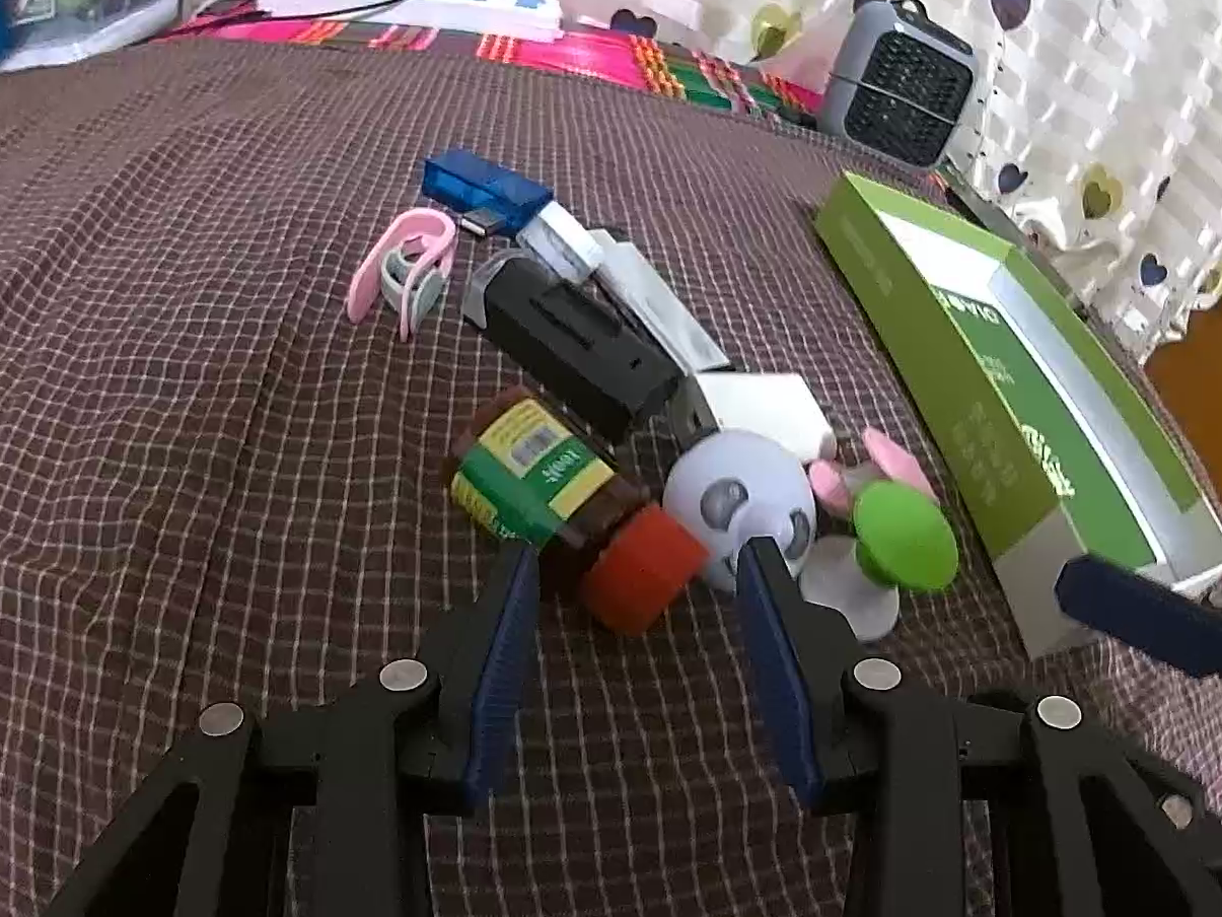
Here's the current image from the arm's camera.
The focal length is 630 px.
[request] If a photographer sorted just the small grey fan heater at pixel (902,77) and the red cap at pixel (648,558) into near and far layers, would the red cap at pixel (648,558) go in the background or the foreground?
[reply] the foreground
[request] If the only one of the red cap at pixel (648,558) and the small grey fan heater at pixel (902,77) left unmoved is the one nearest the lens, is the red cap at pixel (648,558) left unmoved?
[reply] yes
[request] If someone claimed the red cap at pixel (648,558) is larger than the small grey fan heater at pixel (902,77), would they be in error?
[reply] yes
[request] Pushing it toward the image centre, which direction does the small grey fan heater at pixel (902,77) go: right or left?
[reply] left
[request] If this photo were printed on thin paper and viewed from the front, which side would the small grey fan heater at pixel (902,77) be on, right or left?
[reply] right
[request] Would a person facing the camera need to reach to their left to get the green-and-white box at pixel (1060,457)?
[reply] yes
